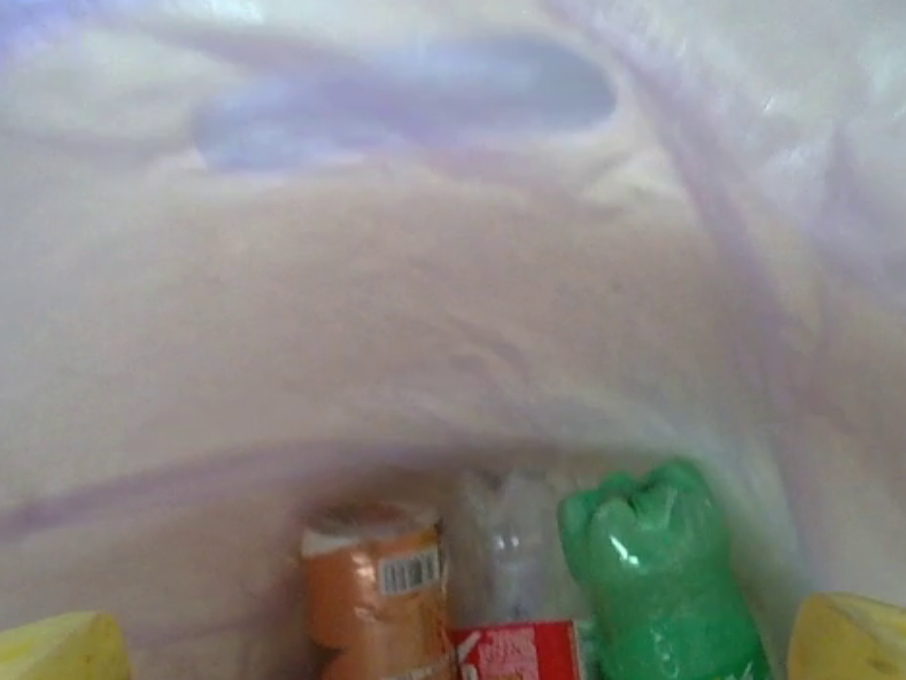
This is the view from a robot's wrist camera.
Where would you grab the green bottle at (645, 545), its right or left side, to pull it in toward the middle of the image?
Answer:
left
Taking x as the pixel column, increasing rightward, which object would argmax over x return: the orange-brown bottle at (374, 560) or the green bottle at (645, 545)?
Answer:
the green bottle
